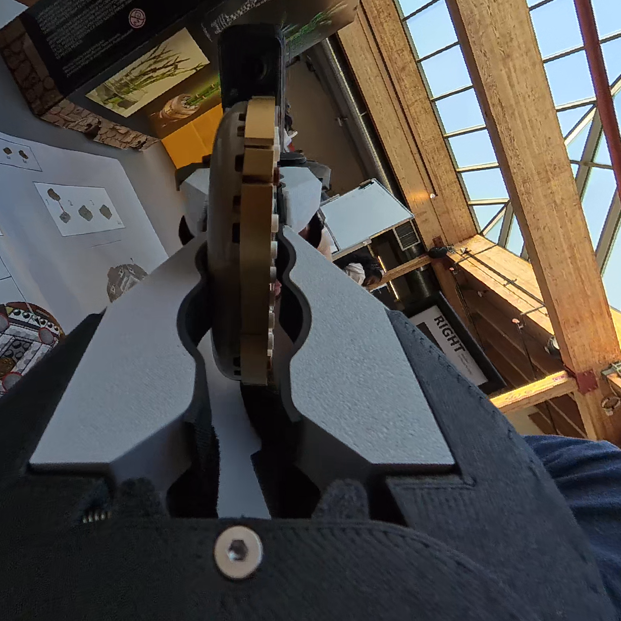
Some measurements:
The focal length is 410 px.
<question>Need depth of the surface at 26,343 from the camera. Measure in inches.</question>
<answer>5.9</answer>
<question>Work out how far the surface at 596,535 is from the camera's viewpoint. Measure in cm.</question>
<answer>38.9</answer>
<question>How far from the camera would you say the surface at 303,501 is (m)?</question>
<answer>0.370</answer>
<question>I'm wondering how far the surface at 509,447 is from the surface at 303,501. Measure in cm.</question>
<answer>32.8</answer>
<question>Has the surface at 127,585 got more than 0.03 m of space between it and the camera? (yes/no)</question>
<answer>Yes</answer>
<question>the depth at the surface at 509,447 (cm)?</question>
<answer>7.5</answer>
